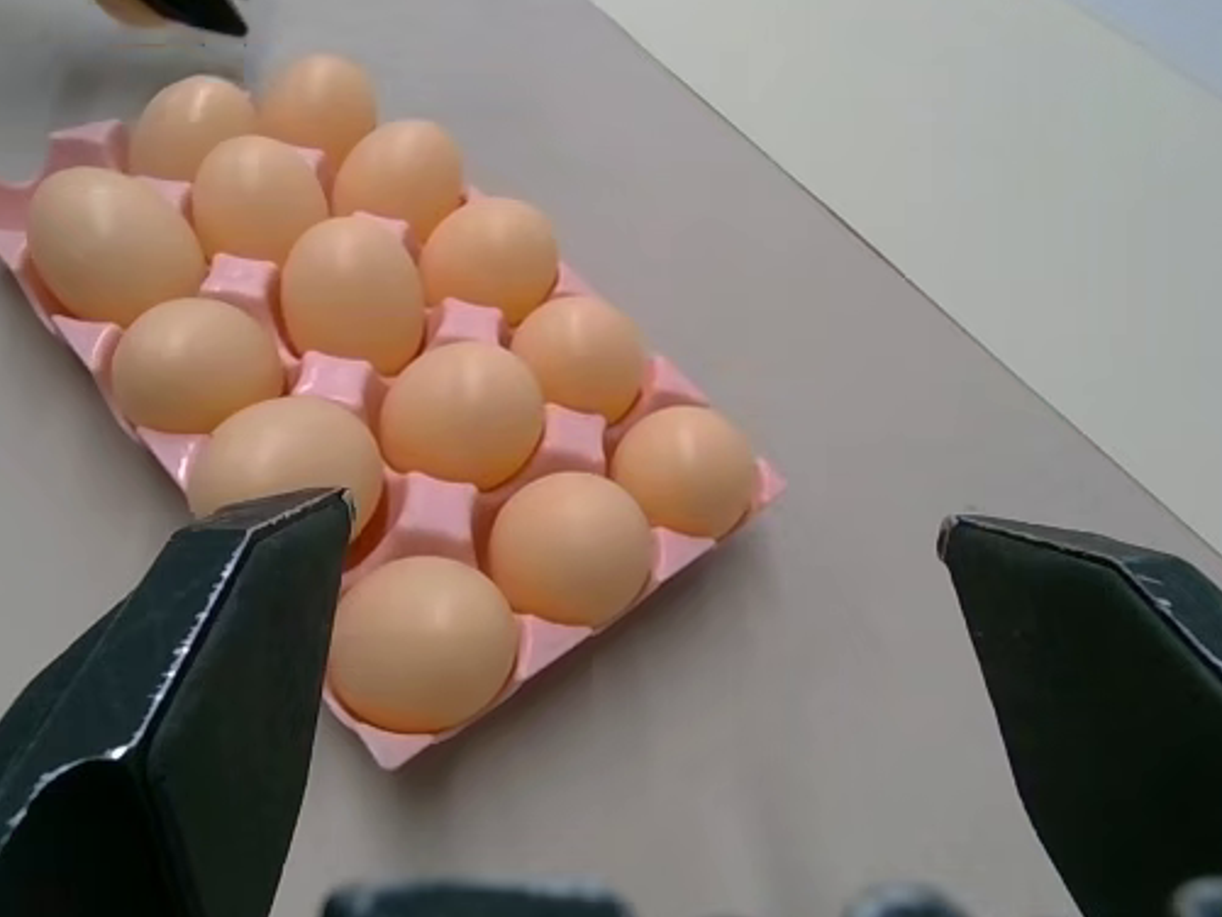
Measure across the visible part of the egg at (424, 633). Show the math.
Physical size ~ 3.8 cm
Endpoints: (412, 734), (434, 557)
Size in the image = sqrt((434 - 412)**2 + (734 - 557)**2) = 178 px
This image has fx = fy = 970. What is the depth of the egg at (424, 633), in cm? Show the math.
Depth = focal length * physical size / size in the image = 970 * 3.8 / 178 = 20.7 cm
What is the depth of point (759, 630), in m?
0.262
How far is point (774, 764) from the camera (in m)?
0.234
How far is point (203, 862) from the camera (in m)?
0.062
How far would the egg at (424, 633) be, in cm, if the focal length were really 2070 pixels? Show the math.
Depth = focal length * physical size / size in the image = 2070 * 3.8 / 178 = 44.2 cm
